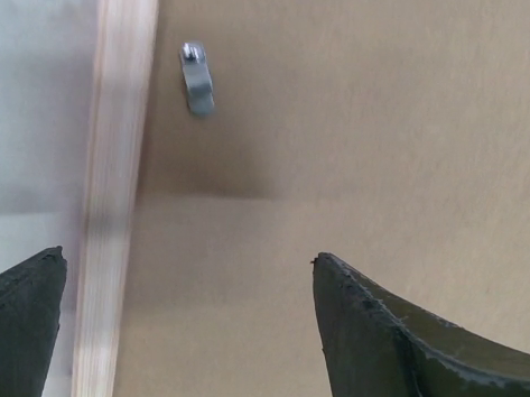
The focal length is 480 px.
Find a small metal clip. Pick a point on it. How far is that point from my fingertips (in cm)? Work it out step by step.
Where the fingertips would meet: pixel (182, 259), depth ~ 14.8 cm
Small metal clip: pixel (196, 75), depth ~ 15.4 cm
Ahead = object depth - fingertip depth = 15.4 - 14.8 = 0.6 cm
Right of the fingertips ~ 0.4 cm
Down from the fingertips ~ -5.7 cm
Total distance = sqrt(ahead**2 + right**2 + down**2) = sqrt(0.6**2 + 0.4**2 + (-5.7)**2) = 5.7 cm
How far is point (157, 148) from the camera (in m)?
0.163
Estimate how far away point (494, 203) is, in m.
0.210
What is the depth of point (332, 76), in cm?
16.6
